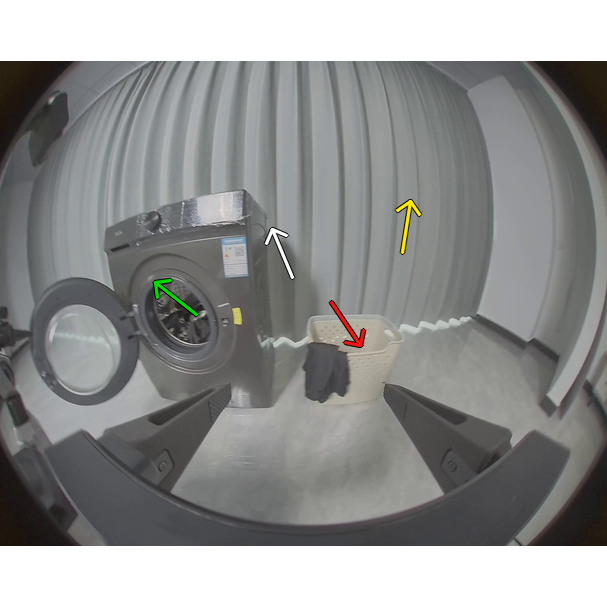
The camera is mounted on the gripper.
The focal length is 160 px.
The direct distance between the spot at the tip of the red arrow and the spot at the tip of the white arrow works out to 832 mm.
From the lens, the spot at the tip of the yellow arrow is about 902 mm away.
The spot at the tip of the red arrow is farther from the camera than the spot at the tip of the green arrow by 420 mm.
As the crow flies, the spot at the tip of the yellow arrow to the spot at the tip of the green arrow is 1467 mm.
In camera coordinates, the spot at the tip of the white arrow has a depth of 923 mm.
